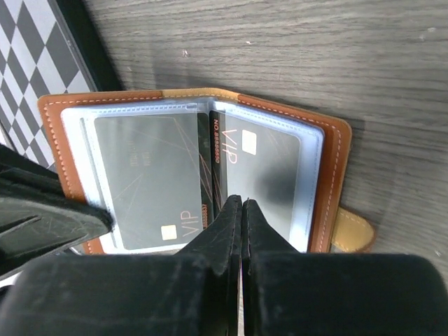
How wide must the gripper open to fit around the black card seen at (153, 146)? Report lengths in mm. Just about 55 millimetres.
Depth estimate for the black card seen at (153, 146), please. Report lengths in mm. About 157 millimetres from the camera.
